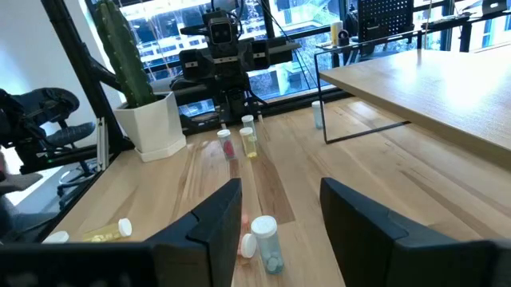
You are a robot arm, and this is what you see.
From the viewpoint of someone standing in front of the camera but facing away from the lens, on which side, right or left, does the yellow bottle at pixel (110, 232) sit relative to the white cap at pixel (263, 226)?
A. right B. left
B. left
With depth measured from the camera, does `depth(the white cap at pixel (263, 226)) < depth(the yellow bottle at pixel (110, 232))` hold?
A. no B. yes
B. yes
Suppose someone insists the yellow bottle at pixel (110, 232) is not closer to the camera than the white cap at pixel (263, 226). Are they right or wrong?
A. right B. wrong
A. right
Measuring each object's horizontal distance from the right edge of the image, which is closer, the white cap at pixel (263, 226) or the yellow bottle at pixel (110, 232)?
A. the white cap B. the yellow bottle
A. the white cap
